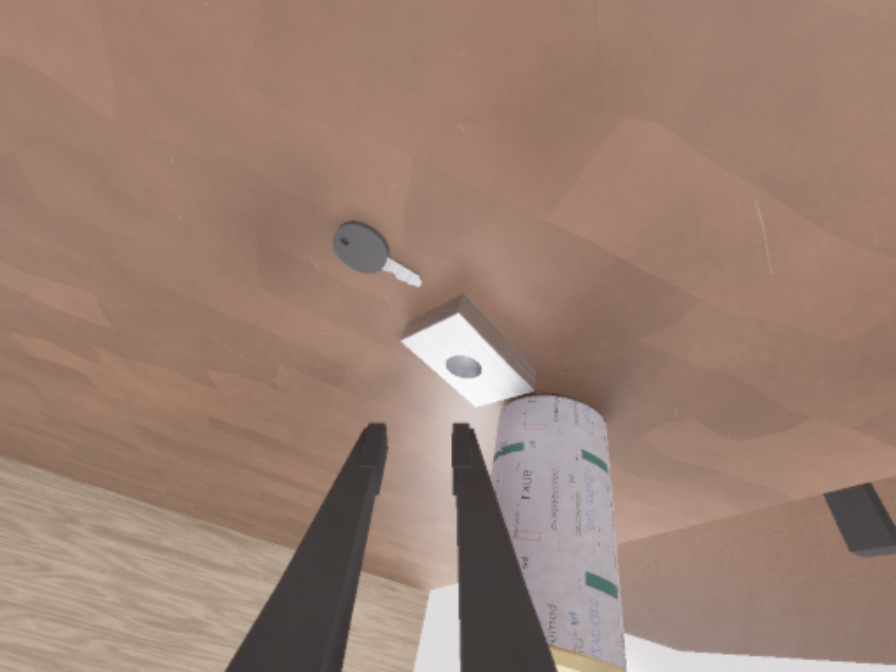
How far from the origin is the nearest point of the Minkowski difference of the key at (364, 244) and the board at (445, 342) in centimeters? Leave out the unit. 1.6
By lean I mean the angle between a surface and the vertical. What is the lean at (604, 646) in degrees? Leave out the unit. 0
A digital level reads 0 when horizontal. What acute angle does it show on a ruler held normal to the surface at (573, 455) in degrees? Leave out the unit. 0
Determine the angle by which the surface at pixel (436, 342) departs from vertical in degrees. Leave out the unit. 90
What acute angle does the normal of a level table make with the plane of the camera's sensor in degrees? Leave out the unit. 41
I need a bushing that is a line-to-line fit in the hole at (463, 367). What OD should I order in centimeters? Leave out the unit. 2.0
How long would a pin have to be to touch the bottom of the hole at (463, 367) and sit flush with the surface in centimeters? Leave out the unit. 0.7
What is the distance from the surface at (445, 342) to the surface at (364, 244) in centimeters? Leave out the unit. 6.0
